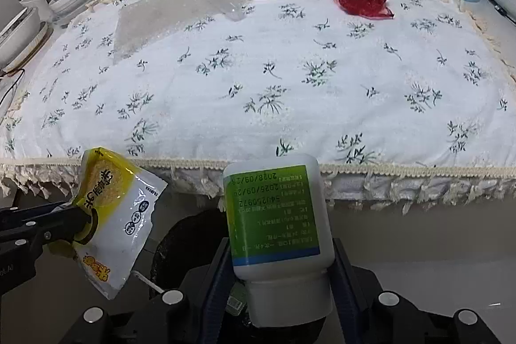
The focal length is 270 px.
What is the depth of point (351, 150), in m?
0.223
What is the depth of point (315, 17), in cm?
31.4
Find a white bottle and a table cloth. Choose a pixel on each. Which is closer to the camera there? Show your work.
White bottle: pixel (277, 218), depth ≈ 10.1 cm
Table cloth: pixel (277, 89), depth ≈ 25.8 cm
Comparison: 10.1 < 25.8
Answer: white bottle
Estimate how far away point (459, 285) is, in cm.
88.0
